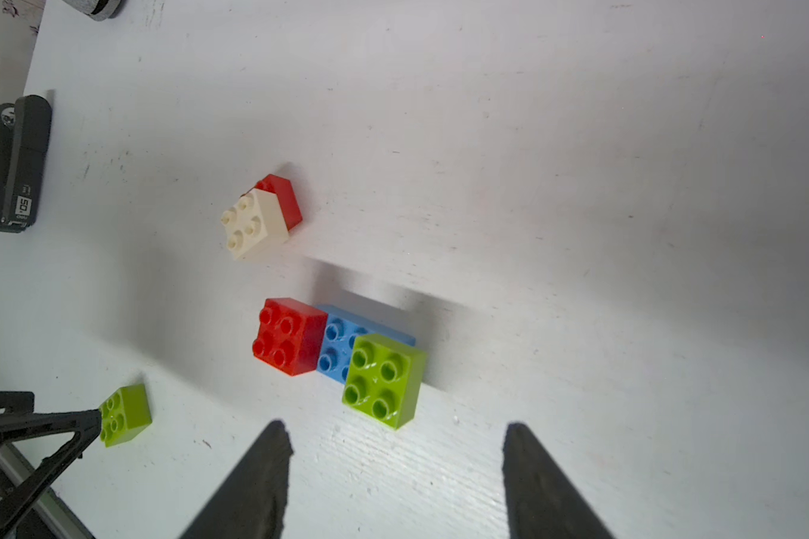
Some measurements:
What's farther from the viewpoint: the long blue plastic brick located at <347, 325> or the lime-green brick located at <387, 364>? The long blue plastic brick.
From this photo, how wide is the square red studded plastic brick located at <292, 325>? 3.6 centimetres.
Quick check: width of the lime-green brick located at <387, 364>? 3.5 centimetres.
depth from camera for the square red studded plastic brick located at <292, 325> 21.2 centimetres.
